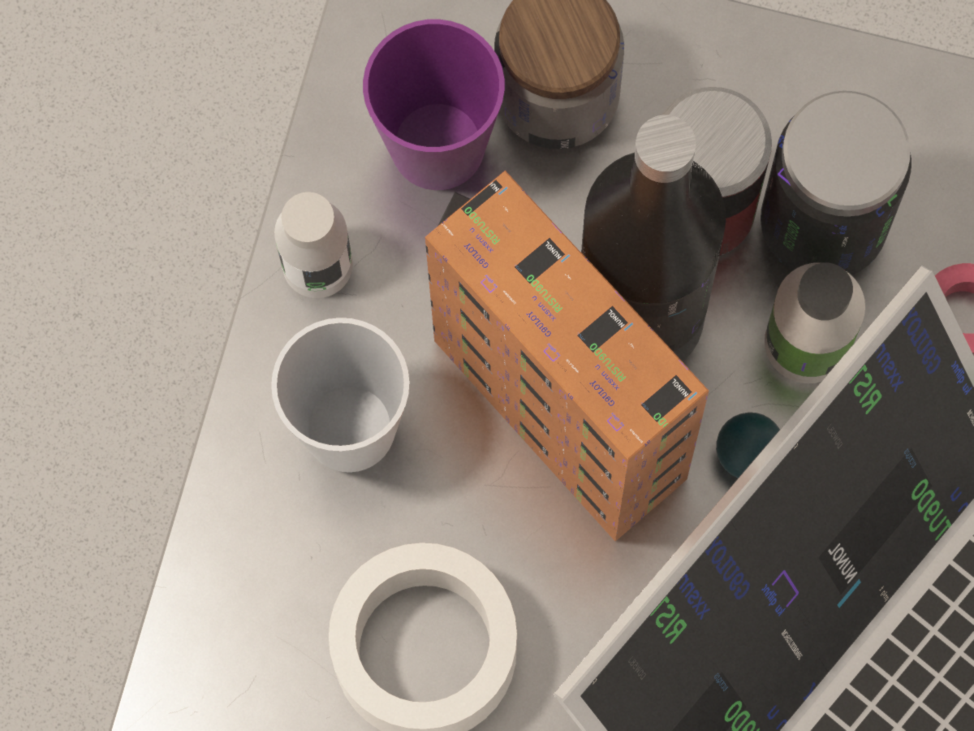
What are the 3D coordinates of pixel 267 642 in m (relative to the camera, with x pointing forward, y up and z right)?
(1.719, -0.160, -0.127)

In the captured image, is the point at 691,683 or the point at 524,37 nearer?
the point at 691,683

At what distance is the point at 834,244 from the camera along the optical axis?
67.06 inches

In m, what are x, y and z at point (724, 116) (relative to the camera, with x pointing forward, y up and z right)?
(1.674, 0.140, 0.134)

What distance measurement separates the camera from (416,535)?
1735mm

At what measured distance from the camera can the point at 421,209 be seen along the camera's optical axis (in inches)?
70.43

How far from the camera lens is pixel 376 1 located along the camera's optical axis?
5.989 ft

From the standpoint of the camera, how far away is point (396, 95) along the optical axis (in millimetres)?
1767

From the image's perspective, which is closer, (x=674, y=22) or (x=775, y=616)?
(x=775, y=616)

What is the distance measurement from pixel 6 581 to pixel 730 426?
99.4 cm

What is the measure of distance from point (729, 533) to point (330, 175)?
1.236ft

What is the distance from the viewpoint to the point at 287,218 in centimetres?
169.3

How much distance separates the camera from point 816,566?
1.638 m

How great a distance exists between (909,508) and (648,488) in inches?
5.88

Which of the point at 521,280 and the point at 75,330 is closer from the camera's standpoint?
the point at 521,280

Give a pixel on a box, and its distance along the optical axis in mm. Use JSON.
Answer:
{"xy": [562, 356], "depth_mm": 1554}

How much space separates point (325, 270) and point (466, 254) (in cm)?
17.6

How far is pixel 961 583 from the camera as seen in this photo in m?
1.712

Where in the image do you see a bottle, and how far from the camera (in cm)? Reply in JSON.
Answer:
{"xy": [658, 231], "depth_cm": 154.8}
